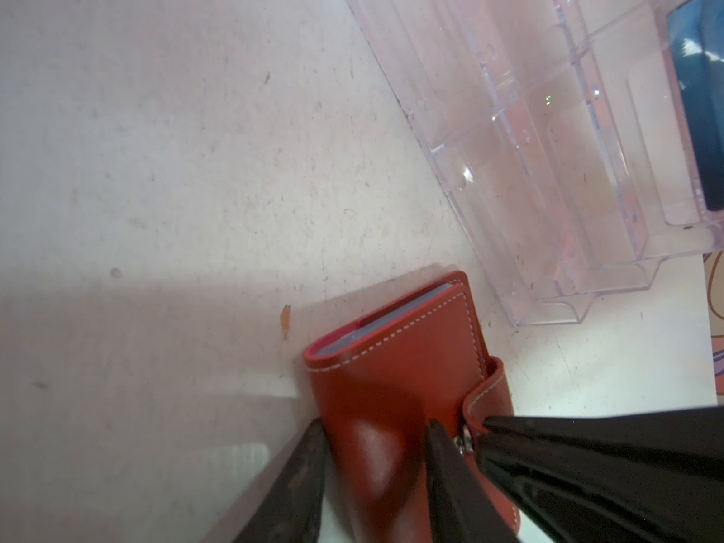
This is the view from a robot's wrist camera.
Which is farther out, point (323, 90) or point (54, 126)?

point (323, 90)

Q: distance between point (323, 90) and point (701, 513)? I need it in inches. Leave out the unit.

5.7

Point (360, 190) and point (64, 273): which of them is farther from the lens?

point (360, 190)

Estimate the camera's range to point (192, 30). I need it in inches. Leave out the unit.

3.3

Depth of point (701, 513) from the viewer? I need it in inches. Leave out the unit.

2.5

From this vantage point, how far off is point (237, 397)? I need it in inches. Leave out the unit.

3.4

